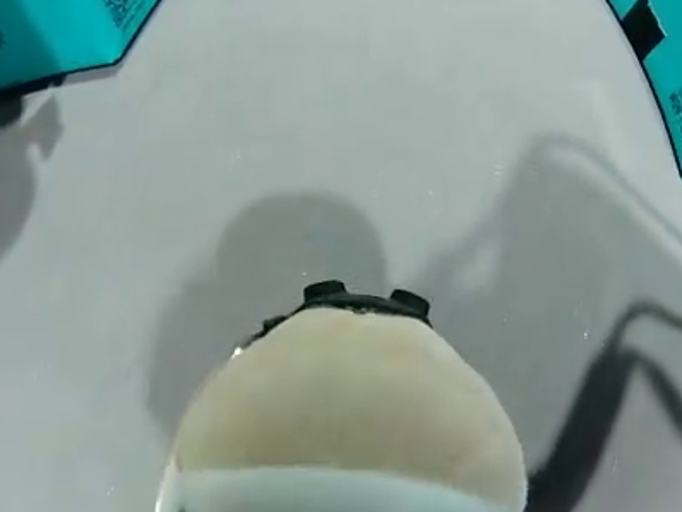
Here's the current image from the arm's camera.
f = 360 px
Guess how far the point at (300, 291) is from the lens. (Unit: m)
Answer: 0.147m
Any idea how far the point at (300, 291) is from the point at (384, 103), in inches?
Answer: 4.0in
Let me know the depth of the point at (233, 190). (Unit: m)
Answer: 0.157m
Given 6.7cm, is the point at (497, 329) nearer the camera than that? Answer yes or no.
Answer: No
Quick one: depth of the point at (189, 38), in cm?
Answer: 18.4cm
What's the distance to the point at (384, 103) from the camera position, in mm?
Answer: 172mm
